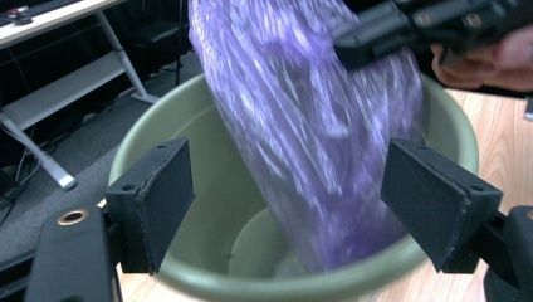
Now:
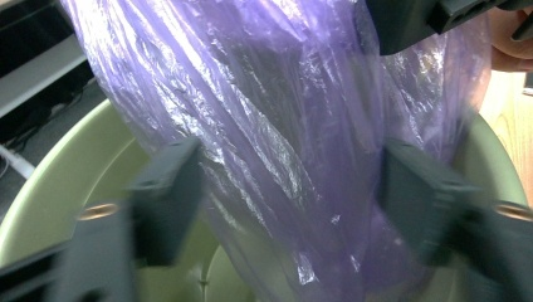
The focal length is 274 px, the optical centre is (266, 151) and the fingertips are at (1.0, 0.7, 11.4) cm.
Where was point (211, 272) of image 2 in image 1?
[235, 247]
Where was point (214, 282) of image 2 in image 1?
[237, 255]
